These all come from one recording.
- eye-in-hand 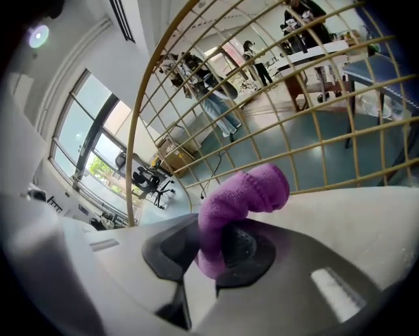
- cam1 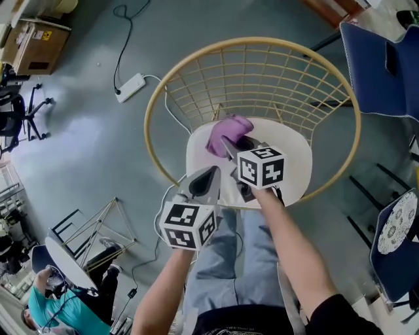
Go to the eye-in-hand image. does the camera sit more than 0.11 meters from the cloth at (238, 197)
No.
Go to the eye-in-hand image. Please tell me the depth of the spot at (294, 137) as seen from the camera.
0.67 meters or so.
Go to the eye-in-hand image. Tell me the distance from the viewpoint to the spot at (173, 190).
Close to 1.74 meters.
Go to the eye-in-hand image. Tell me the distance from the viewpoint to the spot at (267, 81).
The camera is 2.07 meters from the spot at (267, 81).
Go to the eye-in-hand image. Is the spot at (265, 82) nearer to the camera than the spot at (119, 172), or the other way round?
That would be the spot at (119, 172).
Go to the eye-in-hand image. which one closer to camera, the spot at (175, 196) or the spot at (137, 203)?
That would be the spot at (175, 196).
